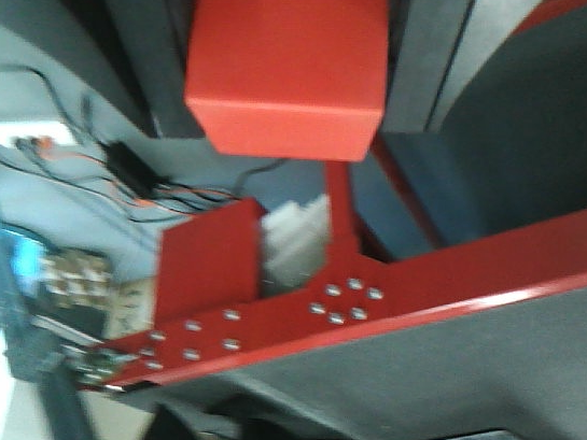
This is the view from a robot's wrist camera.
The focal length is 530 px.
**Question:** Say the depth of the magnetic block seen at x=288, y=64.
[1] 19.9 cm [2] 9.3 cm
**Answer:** 2

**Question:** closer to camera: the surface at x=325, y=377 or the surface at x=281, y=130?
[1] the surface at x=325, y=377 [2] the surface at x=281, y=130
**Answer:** 2

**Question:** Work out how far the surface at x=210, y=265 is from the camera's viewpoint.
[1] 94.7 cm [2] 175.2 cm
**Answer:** 1

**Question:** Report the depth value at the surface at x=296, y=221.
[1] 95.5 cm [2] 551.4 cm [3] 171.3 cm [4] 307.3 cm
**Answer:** 1

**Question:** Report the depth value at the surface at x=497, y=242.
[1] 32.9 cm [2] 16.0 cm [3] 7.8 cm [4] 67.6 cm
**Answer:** 4

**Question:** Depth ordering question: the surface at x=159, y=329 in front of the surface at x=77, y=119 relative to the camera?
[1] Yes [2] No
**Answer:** 1

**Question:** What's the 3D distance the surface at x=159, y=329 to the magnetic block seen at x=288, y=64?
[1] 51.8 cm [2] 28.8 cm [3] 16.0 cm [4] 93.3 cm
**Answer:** 4

